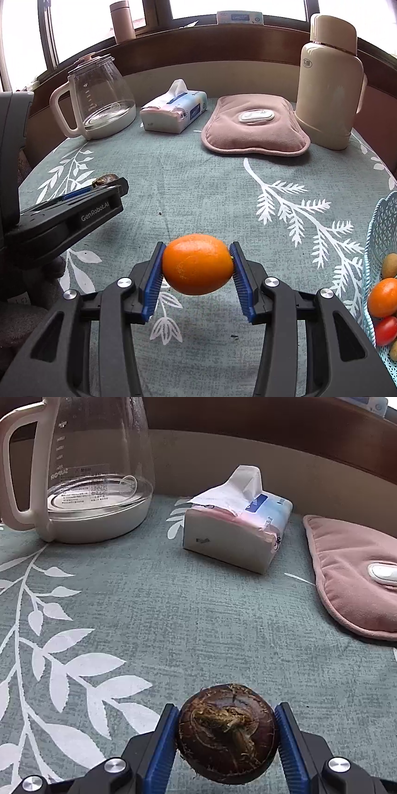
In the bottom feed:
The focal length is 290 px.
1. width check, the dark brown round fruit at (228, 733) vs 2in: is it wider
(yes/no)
no
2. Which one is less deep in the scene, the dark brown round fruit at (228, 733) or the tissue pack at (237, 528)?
dark brown round fruit
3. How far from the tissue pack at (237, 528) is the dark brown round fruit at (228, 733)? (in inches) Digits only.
8.1
